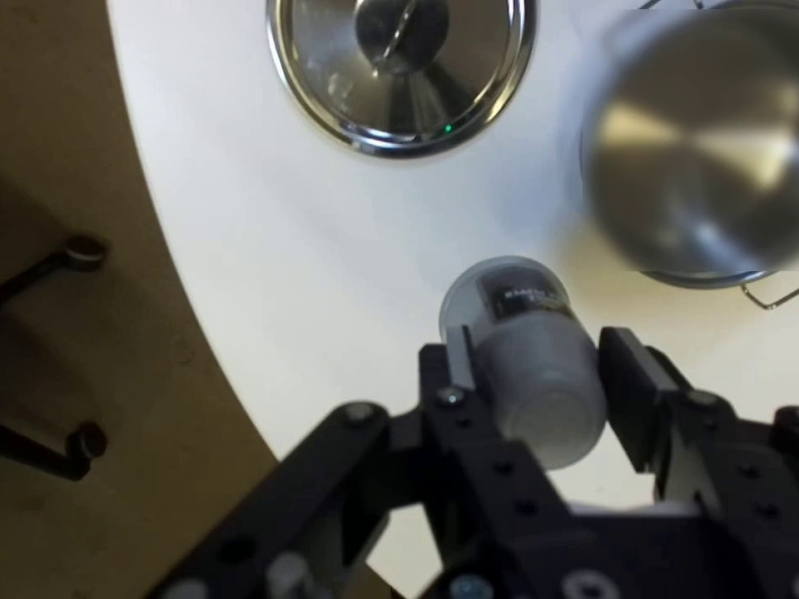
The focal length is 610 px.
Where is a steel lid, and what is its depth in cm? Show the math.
Position in the image: (401, 92)
Opposite edges: (280, 79), (520, 79)
Size in pixels = 520 - 280 = 240 px
True size ≈ 9.8 cm
Distance = focal length * true size / size in pixels = 610 * 9.8 / 240 = 24.9 cm
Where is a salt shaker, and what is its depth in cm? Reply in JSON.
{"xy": [555, 391], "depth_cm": 15.4}
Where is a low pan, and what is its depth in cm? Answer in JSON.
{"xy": [722, 141], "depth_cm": 23.9}
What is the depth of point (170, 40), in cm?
25.4
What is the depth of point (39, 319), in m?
1.23
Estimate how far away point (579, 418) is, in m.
0.16
